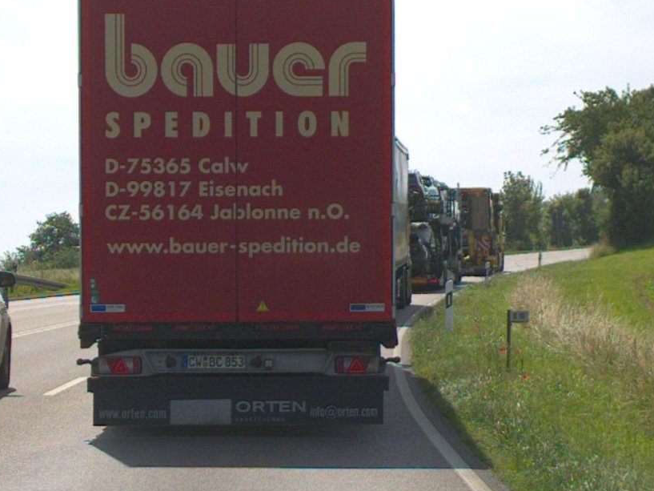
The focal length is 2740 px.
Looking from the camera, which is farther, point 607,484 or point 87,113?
point 87,113

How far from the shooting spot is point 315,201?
70.8ft

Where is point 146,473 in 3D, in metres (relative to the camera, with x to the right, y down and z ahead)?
(-1.23, 1.54, 18.57)

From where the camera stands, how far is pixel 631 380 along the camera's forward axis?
98.4 ft

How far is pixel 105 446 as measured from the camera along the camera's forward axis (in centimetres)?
2109

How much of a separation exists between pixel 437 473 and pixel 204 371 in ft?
11.6

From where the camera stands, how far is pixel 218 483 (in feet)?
58.8

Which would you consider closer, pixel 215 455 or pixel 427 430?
pixel 215 455

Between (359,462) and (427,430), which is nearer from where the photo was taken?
(359,462)

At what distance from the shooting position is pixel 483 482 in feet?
59.2

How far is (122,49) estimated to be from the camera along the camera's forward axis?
21.6 meters

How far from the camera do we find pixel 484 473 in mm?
18835

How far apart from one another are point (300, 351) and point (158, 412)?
2.40 meters

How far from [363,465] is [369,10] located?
13.1 ft

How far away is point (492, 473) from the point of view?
18682mm

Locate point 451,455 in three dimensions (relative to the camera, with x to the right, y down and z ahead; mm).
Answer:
(921, 1547, 20349)

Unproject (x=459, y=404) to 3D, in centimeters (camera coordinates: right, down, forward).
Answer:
(129, 155, 2691)

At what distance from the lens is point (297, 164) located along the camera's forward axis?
849 inches

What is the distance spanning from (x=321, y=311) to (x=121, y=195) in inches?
71.9

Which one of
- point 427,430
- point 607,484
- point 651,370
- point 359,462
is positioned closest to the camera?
point 607,484

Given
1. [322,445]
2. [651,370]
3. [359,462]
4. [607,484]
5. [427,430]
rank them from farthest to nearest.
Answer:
[651,370]
[427,430]
[322,445]
[359,462]
[607,484]

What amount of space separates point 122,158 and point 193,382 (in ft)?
10.1

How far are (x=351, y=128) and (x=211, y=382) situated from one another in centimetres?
341
